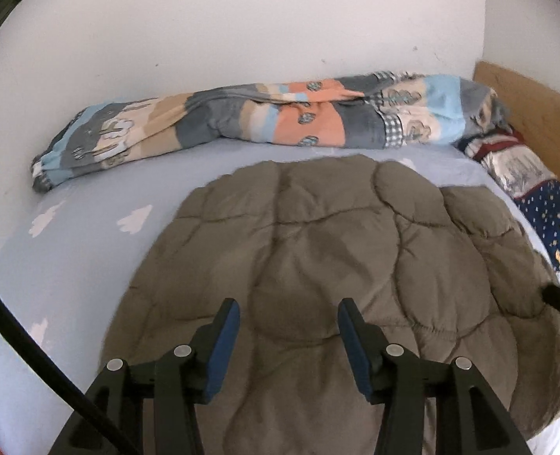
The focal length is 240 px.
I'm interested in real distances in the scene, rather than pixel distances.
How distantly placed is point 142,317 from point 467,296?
10.50 inches

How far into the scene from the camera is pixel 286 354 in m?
0.136

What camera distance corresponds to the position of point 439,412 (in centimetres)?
4.8

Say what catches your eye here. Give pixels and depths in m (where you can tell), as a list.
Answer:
- padded olive-brown quilted jacket (330, 261): 0.171 m
- white wall (252, 31)

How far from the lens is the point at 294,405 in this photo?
113 millimetres

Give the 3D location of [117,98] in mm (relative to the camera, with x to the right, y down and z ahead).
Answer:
(-804, -650, 859)

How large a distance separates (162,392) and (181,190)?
459 mm

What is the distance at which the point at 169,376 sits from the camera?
2.30 inches

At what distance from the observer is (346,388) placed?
0.113m

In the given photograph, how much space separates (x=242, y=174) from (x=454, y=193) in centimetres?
25.3

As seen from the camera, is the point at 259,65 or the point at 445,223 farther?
the point at 259,65

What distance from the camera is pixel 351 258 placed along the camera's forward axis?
0.555ft

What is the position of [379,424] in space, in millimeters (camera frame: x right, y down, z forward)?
(58, 114, 96)

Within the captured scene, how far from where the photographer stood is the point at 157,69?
81.3 centimetres

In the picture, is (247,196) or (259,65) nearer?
(247,196)

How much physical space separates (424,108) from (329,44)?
541mm

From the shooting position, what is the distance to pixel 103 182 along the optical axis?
53.3 cm

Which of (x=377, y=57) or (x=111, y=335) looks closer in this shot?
(x=111, y=335)
